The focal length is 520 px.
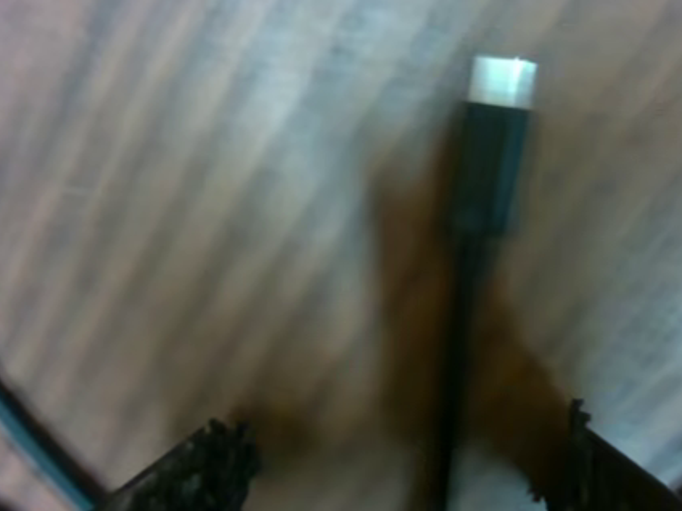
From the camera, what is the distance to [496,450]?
0.096 metres

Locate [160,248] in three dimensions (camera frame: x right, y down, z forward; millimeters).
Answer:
(-33, -1, 101)

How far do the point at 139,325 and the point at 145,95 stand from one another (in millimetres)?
43

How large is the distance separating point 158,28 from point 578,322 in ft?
0.290

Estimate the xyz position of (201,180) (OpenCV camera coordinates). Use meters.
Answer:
(-0.024, -0.013, 0.097)

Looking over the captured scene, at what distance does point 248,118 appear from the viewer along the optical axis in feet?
0.304

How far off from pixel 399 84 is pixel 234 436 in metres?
0.068

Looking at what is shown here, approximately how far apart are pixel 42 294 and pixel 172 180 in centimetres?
3.6

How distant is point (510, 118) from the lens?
81 mm

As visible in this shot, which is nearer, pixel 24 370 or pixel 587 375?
pixel 587 375

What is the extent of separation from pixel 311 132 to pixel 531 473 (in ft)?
0.246

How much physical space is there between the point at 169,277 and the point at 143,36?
42 mm

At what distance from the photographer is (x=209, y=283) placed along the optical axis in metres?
0.100

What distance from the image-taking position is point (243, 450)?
99 mm

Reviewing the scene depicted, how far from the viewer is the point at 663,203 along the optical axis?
0.267ft

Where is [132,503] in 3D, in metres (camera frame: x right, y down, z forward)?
(-0.026, 0.031, 0.068)

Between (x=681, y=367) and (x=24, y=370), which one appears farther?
(x=24, y=370)

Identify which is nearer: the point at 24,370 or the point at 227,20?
the point at 227,20

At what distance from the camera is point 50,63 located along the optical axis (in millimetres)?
98

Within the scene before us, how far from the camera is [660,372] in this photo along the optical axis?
87 millimetres

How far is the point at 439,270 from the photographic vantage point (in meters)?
0.091
